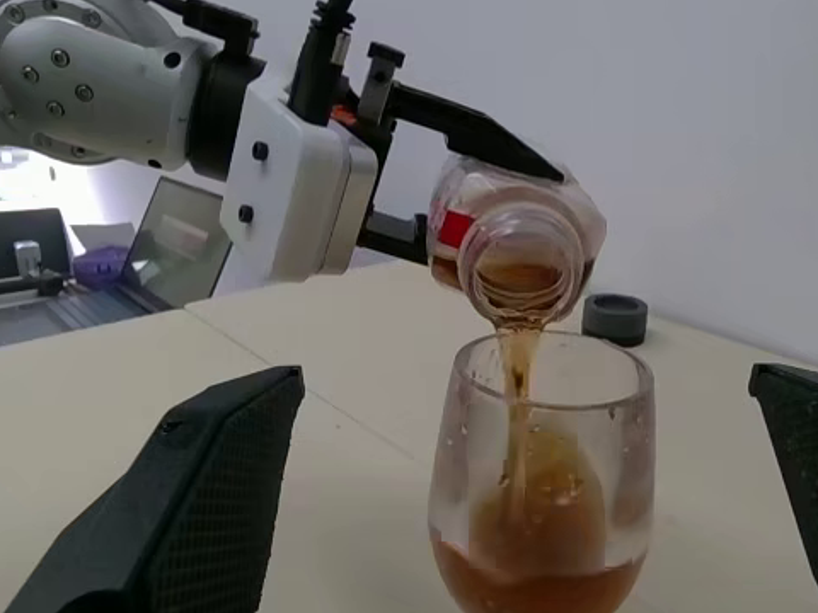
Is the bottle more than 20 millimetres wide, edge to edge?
yes
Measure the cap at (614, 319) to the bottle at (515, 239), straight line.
roughly 445 millimetres
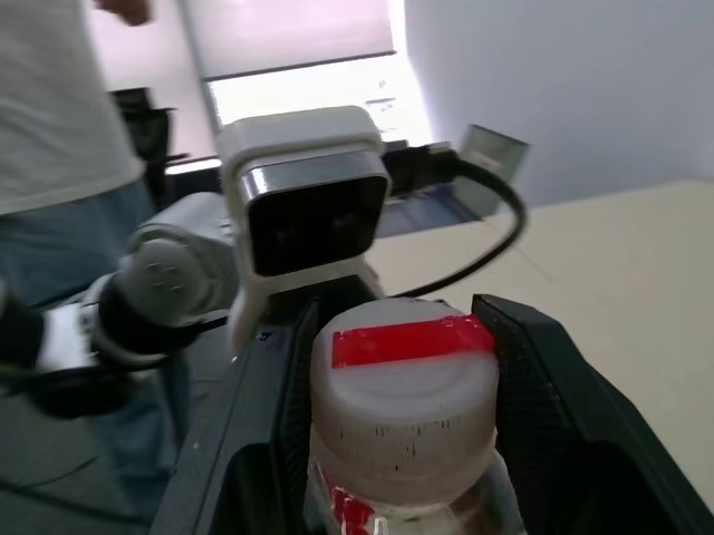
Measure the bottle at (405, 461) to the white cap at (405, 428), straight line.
roughly 6 millimetres
